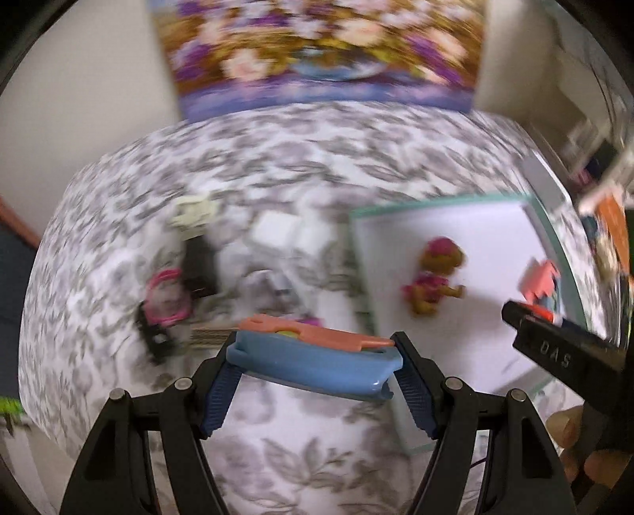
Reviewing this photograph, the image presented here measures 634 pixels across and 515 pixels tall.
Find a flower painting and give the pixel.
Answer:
(317, 55)

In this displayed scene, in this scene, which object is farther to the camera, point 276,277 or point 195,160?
point 195,160

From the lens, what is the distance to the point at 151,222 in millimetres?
270

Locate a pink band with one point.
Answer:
[166, 300]

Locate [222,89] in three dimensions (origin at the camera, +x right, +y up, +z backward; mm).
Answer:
(-172, 337, -330)

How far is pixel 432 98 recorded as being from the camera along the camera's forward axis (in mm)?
335

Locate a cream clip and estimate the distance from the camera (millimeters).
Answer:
(194, 211), 255 millimeters

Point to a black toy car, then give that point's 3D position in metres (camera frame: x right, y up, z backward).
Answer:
[157,337], at (-0.153, -0.063, -0.193)

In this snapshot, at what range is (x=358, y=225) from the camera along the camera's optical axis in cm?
24.7

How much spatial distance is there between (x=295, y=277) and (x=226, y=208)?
0.130 m

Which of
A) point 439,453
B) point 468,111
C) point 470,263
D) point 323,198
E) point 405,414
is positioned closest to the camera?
point 439,453

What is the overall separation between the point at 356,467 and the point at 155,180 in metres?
0.476

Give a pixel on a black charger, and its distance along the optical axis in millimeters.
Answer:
(199, 265), 209 millimeters

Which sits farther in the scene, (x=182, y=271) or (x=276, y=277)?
(x=276, y=277)

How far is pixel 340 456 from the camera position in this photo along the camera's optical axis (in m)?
0.170

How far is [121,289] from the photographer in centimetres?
24.8

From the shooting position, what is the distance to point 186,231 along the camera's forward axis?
0.895 ft

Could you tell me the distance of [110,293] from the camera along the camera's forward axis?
0.246 metres

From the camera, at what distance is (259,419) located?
0.616 feet

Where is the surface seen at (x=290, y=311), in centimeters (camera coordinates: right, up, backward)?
(-2.4, -3.7, -22.6)

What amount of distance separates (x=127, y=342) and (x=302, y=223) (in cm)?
25.7

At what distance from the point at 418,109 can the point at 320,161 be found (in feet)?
0.804
